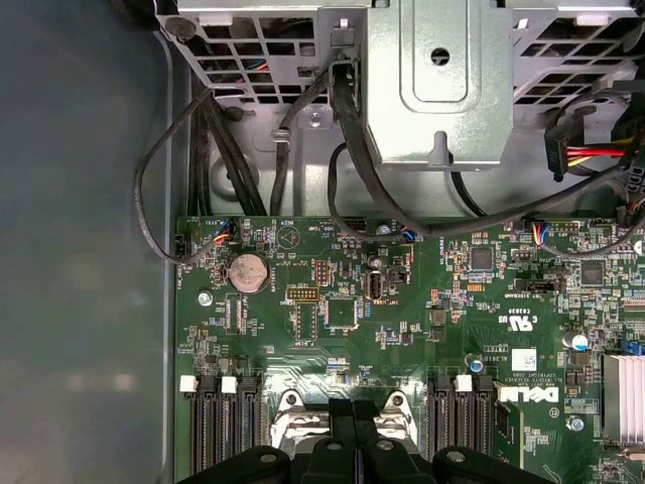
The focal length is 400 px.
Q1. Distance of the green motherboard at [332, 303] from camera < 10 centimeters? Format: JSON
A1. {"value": false}

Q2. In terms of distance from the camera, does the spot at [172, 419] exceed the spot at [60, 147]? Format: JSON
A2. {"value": true}

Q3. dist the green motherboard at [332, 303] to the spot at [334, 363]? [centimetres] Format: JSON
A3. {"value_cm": 3.2}

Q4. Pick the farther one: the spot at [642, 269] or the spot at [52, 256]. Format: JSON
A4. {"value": "spot at [642, 269]"}

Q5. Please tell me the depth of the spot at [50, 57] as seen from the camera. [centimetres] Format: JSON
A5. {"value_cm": 12.4}

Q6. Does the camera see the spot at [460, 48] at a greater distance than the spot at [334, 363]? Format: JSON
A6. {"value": false}

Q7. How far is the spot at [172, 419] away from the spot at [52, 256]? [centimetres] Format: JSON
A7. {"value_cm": 12.1}

